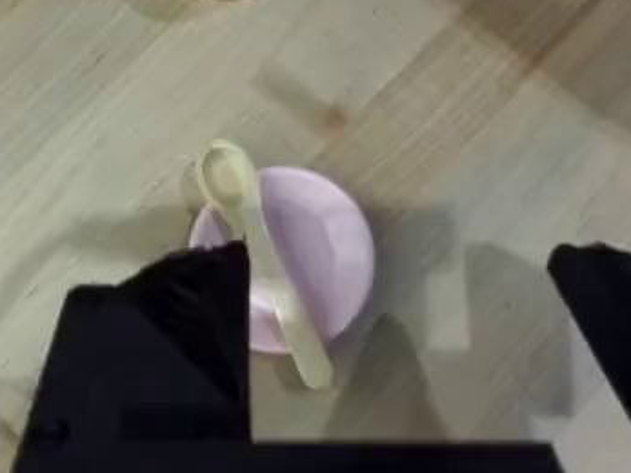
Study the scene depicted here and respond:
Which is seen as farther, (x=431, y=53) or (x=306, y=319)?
(x=431, y=53)

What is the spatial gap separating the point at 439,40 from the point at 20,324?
0.228m

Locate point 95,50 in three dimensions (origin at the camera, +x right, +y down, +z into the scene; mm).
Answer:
(-101, -86, 293)

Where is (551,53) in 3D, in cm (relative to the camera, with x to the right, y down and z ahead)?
(11.0, -8.6, 32.0)

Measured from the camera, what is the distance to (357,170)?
30.3cm

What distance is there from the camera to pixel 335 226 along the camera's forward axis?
11.45 inches

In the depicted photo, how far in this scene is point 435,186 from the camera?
12.07 inches

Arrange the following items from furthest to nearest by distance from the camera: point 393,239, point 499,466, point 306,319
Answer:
point 393,239, point 306,319, point 499,466

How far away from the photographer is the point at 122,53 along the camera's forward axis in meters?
0.294

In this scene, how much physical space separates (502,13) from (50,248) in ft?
0.773

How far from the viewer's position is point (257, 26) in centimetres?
30.4

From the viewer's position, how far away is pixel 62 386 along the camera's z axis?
0.475 ft

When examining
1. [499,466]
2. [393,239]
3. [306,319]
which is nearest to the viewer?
[499,466]

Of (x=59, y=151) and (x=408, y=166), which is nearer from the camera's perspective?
(x=59, y=151)

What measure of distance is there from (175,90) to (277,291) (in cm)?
10.4

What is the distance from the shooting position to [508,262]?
30.7 cm

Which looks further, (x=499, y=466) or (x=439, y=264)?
(x=439, y=264)

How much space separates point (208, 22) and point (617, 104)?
0.194 m

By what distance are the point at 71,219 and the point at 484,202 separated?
0.607ft

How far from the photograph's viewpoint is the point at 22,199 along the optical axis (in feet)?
0.922

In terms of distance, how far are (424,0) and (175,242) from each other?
0.163 meters

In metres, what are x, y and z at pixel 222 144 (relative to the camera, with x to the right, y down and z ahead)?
(-0.040, -0.039, 0.278)

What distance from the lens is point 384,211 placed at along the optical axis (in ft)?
0.991
